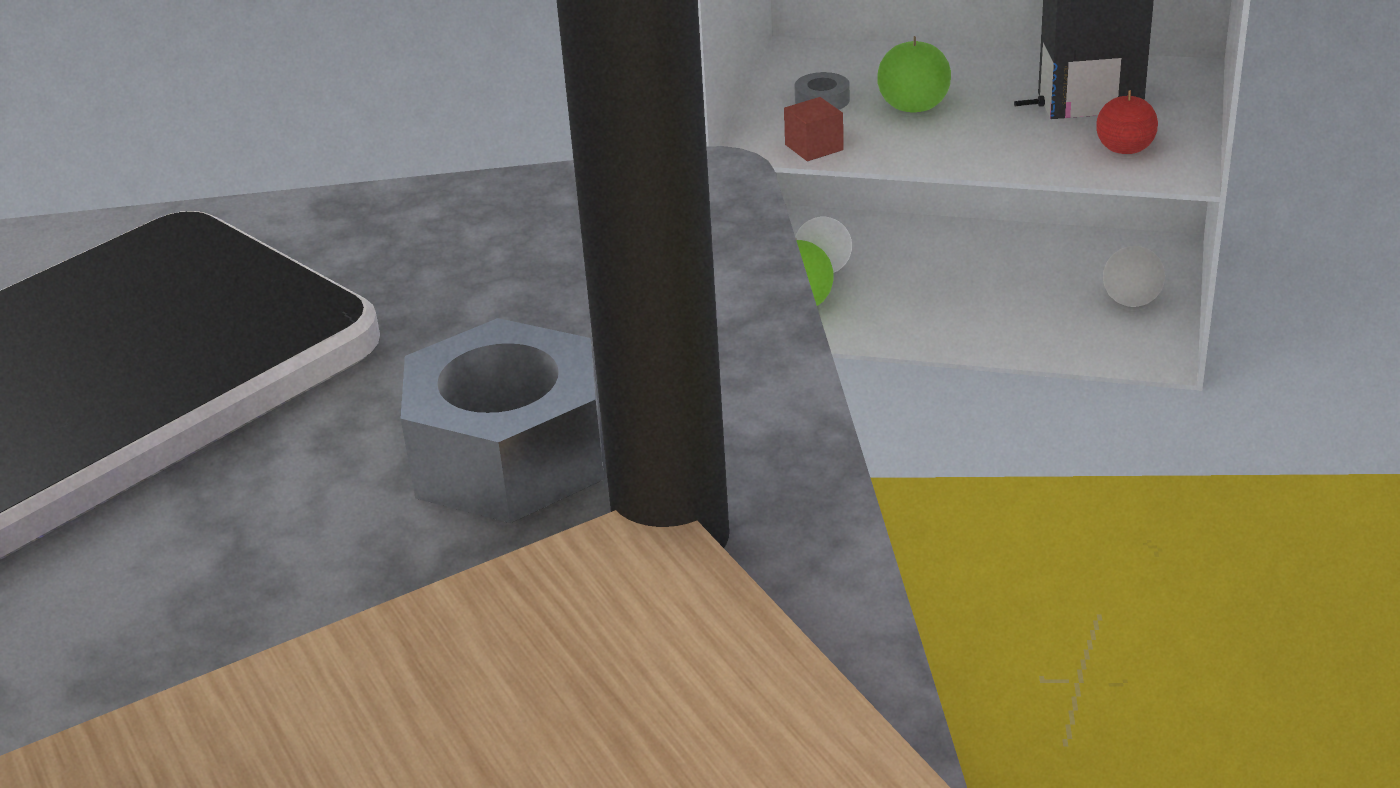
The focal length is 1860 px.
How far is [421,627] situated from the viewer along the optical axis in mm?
274

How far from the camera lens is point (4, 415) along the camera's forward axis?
327 mm

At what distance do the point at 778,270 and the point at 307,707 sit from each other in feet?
0.476

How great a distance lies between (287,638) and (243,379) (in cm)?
6.3

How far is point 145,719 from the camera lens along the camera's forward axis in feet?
0.857

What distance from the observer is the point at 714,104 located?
1.904m

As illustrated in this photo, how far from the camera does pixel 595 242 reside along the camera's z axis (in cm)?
26.3

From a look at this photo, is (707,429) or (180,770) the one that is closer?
(180,770)

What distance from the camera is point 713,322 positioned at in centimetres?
27.6

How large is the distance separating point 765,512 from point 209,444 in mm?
101

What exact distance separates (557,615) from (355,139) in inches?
90.52

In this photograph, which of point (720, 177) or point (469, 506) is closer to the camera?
point (469, 506)

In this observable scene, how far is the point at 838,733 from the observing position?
25.2cm

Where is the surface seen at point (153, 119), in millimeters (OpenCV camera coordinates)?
(-760, -382, 2583)

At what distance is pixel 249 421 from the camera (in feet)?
1.094

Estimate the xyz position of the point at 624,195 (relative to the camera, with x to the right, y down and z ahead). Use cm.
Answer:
(-1.0, -2.7, 25.6)

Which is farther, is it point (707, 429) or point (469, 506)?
point (469, 506)
